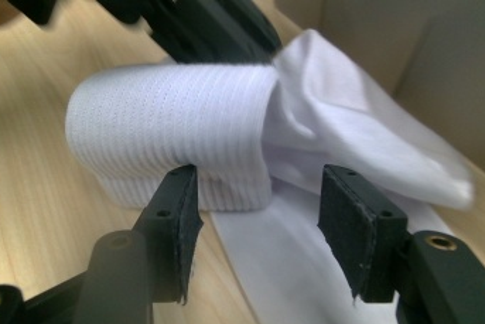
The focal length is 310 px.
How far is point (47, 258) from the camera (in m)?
0.127
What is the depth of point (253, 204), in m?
0.126
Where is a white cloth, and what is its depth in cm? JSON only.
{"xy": [289, 116], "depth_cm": 10.5}
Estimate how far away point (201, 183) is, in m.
0.113
